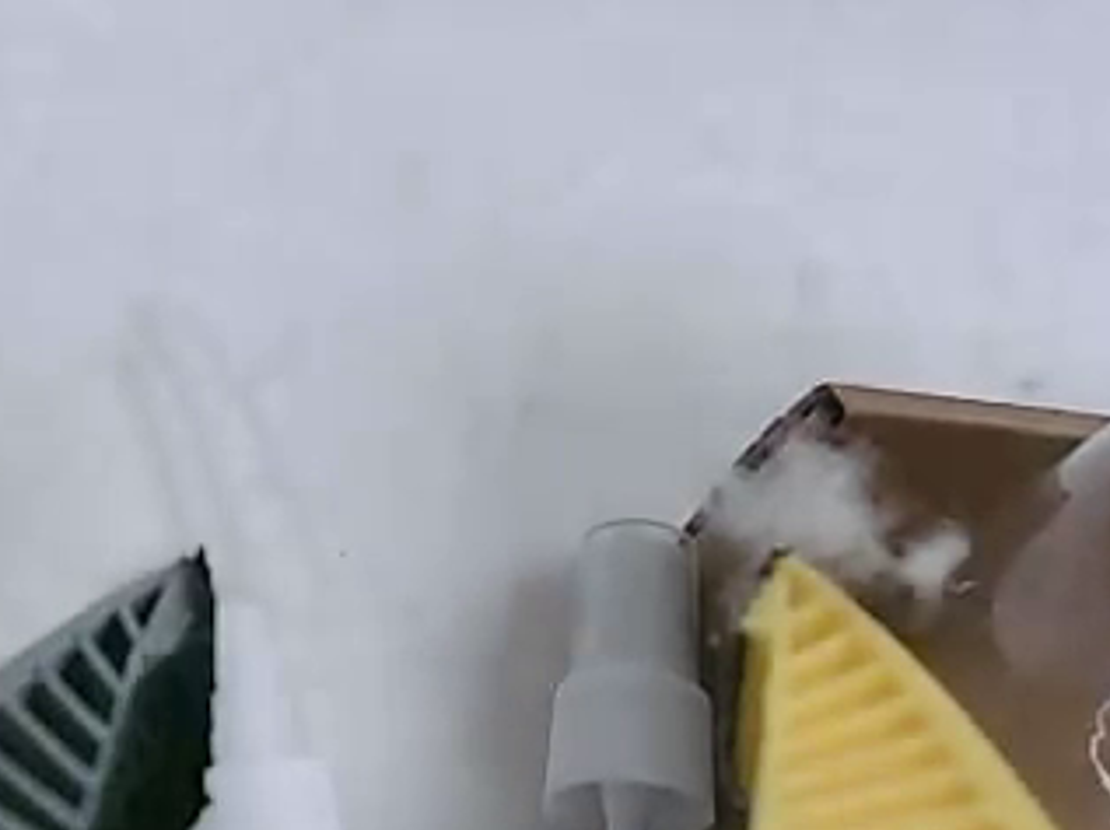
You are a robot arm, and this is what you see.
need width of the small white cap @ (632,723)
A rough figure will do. About 16 mm.
